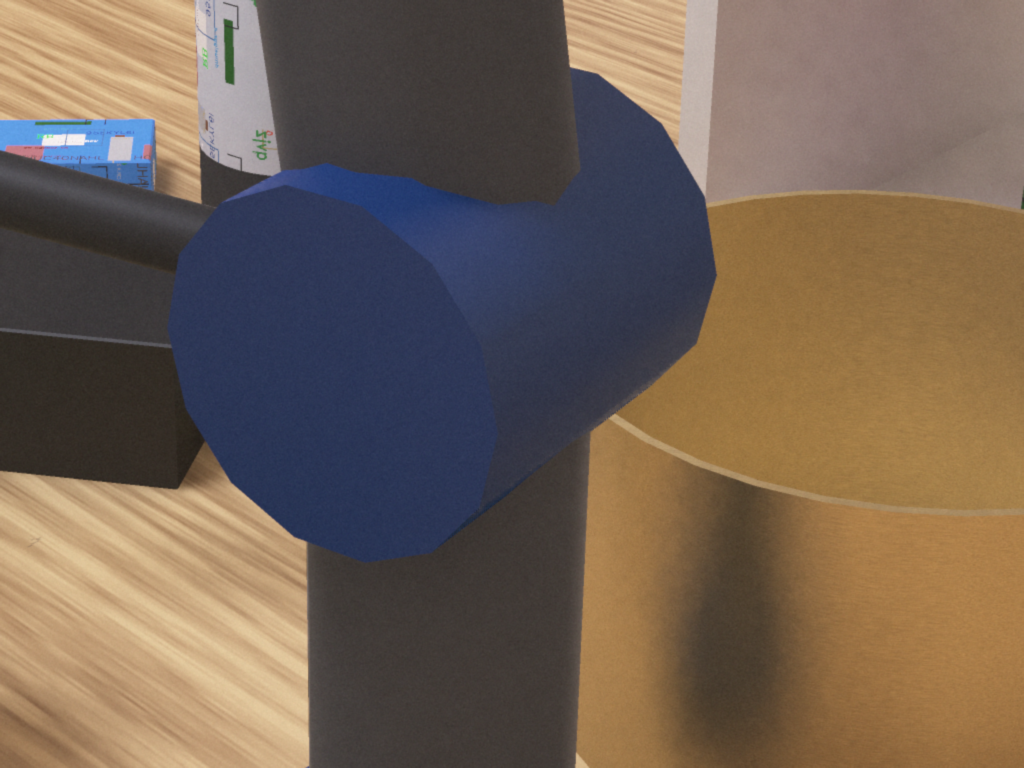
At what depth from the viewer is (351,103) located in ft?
1.714

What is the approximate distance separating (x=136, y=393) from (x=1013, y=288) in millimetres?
283

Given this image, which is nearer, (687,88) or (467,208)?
(467,208)

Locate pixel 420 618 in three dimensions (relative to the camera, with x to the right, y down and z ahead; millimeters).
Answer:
(-20, 51, 571)

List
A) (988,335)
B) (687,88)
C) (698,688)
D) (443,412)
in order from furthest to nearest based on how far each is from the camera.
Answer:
(687,88), (988,335), (698,688), (443,412)

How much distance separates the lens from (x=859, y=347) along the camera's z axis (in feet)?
2.732

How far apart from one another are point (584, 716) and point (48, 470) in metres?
0.233

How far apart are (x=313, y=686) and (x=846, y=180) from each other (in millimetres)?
507

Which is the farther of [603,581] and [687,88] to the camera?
[687,88]

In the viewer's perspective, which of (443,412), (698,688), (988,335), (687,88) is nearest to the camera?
(443,412)

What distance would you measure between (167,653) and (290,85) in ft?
0.958

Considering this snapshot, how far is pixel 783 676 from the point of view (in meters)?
0.668

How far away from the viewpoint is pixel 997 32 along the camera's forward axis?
1.109 m

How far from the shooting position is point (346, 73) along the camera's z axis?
0.520 metres

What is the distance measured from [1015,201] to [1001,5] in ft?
0.311

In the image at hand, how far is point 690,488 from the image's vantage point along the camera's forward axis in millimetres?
659

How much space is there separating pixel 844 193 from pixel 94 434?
0.257m

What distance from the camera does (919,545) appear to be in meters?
0.640

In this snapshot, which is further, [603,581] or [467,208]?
[603,581]

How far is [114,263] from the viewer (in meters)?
0.894

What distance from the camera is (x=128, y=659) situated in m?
0.776

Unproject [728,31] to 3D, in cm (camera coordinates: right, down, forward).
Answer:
(7.9, -12.9, 95.2)

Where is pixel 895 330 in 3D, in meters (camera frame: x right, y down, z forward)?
(0.122, -0.017, 0.829)
